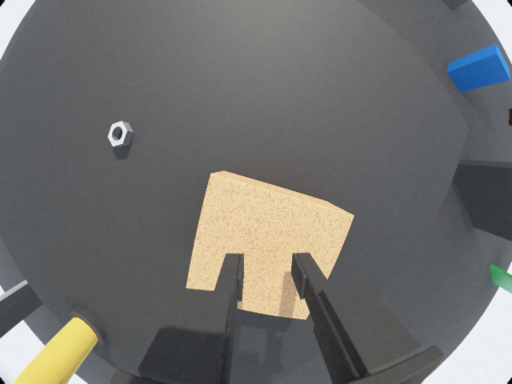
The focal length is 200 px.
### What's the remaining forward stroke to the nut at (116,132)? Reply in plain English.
Roughly 73mm ahead of the tips.

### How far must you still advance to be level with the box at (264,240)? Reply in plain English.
Approximately 18mm.

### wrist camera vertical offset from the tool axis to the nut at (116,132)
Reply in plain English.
Should be 106mm up.

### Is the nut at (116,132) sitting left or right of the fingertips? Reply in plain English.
My answer: left.

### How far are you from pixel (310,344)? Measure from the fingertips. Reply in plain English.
About 230mm.

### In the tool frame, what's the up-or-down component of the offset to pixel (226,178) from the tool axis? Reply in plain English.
Shift 53mm up to line up.

